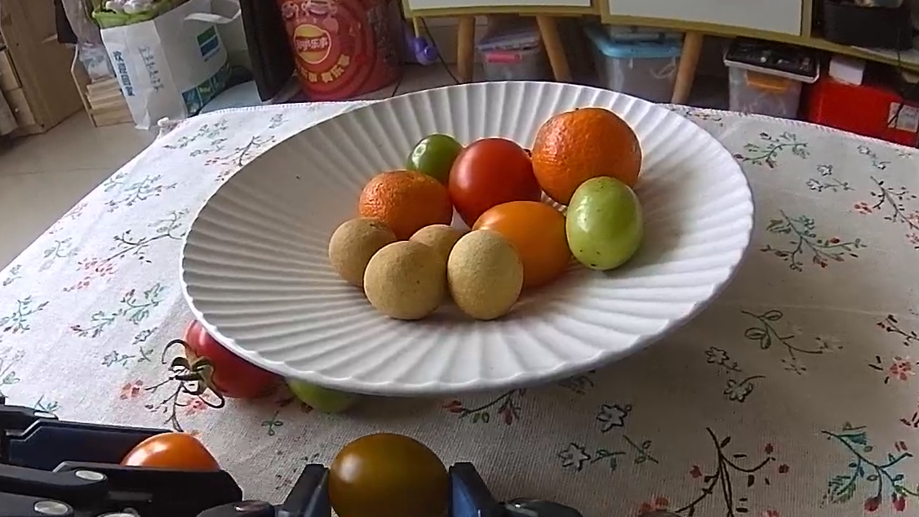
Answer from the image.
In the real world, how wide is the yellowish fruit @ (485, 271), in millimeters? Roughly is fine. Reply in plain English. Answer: The breadth of the yellowish fruit @ (485, 271) is about 24mm.
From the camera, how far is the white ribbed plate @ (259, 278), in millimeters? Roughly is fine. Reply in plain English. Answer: The z-distance from the camera to the white ribbed plate @ (259, 278) is 213mm.
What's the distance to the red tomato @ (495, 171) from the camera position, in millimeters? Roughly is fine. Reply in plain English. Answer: The depth of the red tomato @ (495, 171) is 223mm.
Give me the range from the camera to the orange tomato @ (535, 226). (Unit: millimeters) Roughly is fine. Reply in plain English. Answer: From the lens, the orange tomato @ (535, 226) is about 200mm away.
